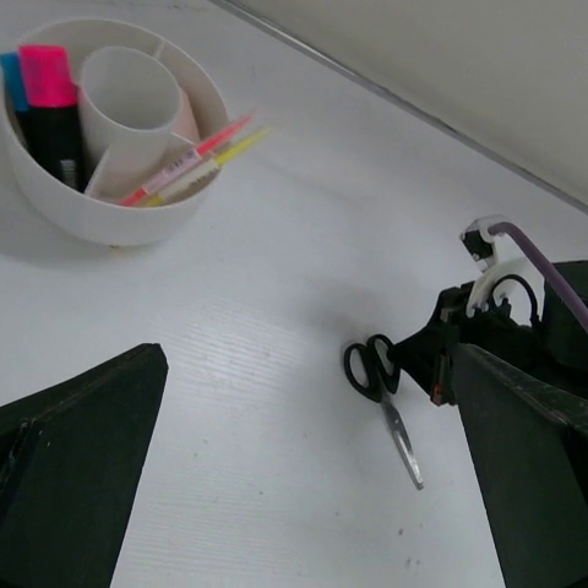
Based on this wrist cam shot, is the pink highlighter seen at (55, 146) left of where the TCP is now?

Yes

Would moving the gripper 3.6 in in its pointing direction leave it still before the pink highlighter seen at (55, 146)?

Yes

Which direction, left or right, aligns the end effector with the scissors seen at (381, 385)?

Right

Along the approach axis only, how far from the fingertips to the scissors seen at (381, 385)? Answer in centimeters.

15.3 cm

